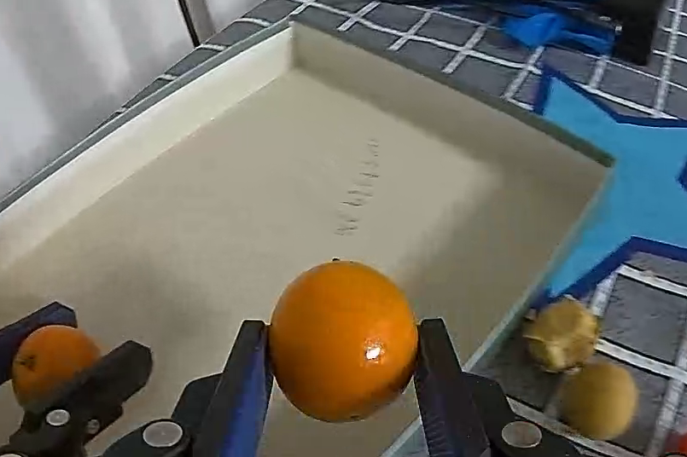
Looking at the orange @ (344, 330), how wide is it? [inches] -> In reality, the orange @ (344, 330) is 1.3 inches wide.
